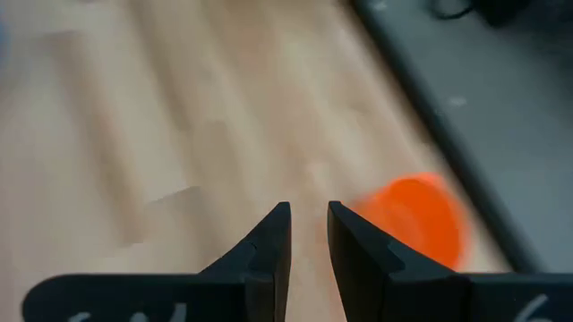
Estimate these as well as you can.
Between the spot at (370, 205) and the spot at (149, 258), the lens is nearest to the spot at (149, 258).
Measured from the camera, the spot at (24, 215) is 203 mm away.
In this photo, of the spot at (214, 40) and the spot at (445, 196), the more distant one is the spot at (214, 40).
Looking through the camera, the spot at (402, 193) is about 250 mm away.
